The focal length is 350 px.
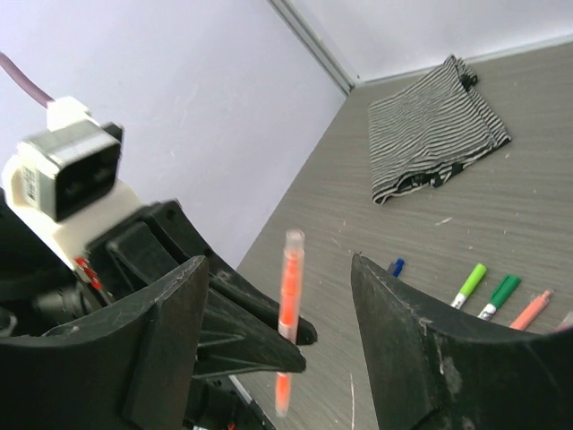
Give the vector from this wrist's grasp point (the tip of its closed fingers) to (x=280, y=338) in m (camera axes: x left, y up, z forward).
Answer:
(-0.002, -0.047, 0.042)

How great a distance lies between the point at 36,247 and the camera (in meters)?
0.220

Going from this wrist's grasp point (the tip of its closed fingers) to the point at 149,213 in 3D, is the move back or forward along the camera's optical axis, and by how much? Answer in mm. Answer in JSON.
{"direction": "forward", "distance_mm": 59}

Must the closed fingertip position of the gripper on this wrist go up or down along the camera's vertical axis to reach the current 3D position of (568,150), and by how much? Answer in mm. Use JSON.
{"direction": "up", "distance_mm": 101}

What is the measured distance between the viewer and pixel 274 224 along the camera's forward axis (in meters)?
0.807

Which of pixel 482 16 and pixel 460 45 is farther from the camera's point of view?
pixel 460 45

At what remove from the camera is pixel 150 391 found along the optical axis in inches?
3.45

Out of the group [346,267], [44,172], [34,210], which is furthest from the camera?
[346,267]

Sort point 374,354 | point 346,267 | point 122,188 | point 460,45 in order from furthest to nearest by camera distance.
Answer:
point 460,45, point 346,267, point 122,188, point 374,354

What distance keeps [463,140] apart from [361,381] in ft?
1.263

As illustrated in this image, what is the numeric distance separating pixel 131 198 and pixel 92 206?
2.4 centimetres

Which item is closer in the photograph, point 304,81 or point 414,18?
point 414,18

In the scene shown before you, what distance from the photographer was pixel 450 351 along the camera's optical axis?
0.061 meters

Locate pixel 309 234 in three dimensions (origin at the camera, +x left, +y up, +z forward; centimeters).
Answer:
(-5.4, -3.0, 69.5)

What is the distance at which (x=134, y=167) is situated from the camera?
2.370 ft

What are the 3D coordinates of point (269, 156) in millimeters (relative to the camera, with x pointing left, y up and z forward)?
(29, 156, 876)

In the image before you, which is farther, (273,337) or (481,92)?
(481,92)

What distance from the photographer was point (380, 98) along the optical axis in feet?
2.602

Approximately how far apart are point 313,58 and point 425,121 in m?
0.400

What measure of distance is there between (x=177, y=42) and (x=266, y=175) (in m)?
0.348

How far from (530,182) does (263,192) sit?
572 millimetres

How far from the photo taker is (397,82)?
0.785 m

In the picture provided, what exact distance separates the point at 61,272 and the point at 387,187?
486 mm

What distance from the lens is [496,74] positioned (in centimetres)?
57.9

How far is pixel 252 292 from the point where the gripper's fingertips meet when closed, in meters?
0.066

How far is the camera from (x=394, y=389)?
0.306 ft

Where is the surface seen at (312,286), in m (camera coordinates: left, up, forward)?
(-0.054, -0.116, 0.608)
